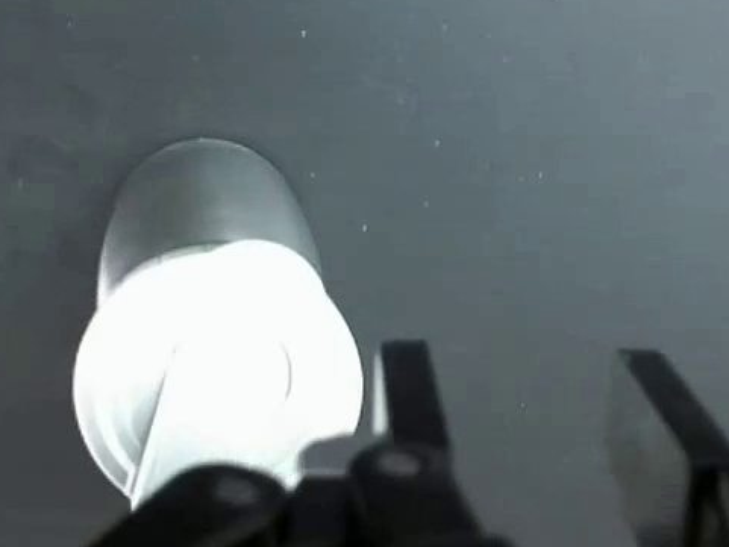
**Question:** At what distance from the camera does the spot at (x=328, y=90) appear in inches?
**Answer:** 21.9 in, roughly.

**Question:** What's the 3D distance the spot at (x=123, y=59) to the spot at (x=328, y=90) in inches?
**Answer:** Estimated: 4.0 in.

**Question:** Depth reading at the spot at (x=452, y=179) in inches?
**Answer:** Approximately 22.7 in.

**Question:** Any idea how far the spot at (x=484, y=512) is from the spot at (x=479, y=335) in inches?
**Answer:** 4.2 in

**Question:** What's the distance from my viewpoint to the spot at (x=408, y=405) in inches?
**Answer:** The depth is 5.9 in.

